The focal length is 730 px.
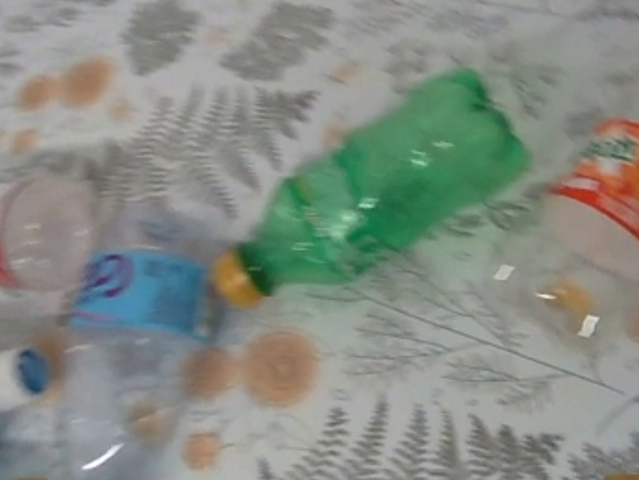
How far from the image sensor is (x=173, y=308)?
13.89 inches

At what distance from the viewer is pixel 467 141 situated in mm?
317

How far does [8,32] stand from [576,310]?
447mm

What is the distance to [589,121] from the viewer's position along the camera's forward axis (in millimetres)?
363

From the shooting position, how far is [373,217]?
0.327 m

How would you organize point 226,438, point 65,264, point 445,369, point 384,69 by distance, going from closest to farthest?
point 445,369, point 226,438, point 65,264, point 384,69

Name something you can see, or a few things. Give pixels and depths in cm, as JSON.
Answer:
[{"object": "green bottle", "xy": [378, 186], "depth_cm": 32.4}]

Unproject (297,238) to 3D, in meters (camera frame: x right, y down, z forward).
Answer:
(-0.010, -0.001, 0.341)

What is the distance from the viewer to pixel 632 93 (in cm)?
36.1

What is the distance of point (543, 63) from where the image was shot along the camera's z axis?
384 mm

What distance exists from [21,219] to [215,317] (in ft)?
0.367

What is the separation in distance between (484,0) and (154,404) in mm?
286

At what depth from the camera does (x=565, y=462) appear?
1.010 ft

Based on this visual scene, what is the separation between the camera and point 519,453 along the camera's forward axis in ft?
1.036

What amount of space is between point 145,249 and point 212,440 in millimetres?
101

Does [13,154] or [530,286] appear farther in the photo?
[13,154]

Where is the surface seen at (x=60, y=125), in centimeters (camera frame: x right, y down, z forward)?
(-17.2, -7.6, 48.5)

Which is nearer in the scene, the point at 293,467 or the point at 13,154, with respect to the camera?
the point at 293,467
